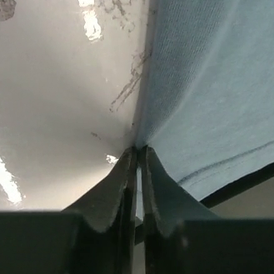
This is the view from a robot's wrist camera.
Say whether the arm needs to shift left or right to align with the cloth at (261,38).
The answer is right.
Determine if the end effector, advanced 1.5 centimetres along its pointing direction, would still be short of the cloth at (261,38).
yes
